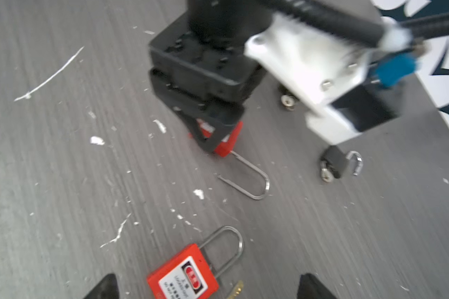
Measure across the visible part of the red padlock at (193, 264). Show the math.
Physical span ≈ 4.1 cm
Endpoints: (182, 249), (214, 292)
Span in pixels = sqrt((214 - 182)^2 + (292 - 249)^2) = 54 px
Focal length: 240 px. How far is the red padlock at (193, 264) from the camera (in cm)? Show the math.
Distance = focal length * physical span / span in pixels = 240 * 4.1 / 54 = 18.2 cm
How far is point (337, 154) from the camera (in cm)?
30.0
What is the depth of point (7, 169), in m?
0.186
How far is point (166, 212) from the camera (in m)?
0.217
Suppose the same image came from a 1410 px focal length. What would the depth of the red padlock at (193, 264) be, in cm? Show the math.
Distance = focal length * physical span / span in pixels = 1410 * 4.1 / 54 = 107.1 cm
